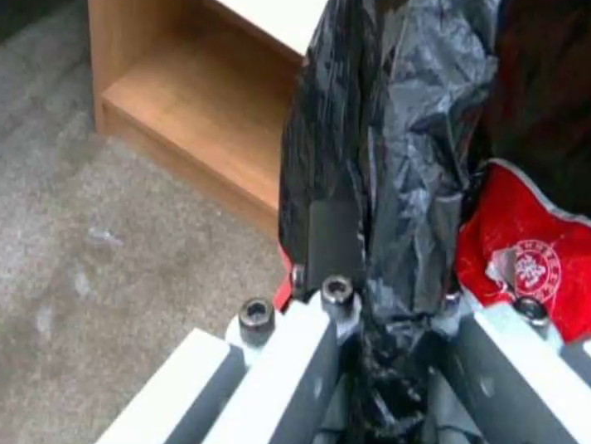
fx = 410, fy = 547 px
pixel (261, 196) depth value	0.642 m
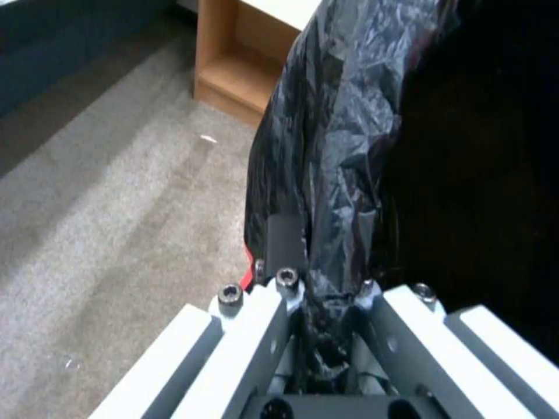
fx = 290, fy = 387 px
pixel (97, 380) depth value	0.462 m
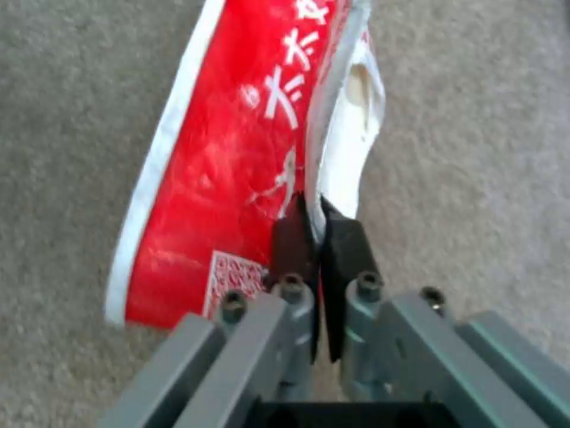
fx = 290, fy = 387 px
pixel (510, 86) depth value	0.238 m
